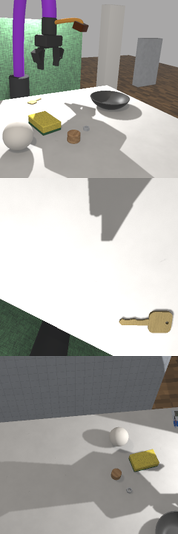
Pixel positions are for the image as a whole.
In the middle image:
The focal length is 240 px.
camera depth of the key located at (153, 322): 27.2 centimetres
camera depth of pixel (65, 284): 26.4 centimetres
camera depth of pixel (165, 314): 27.0 centimetres
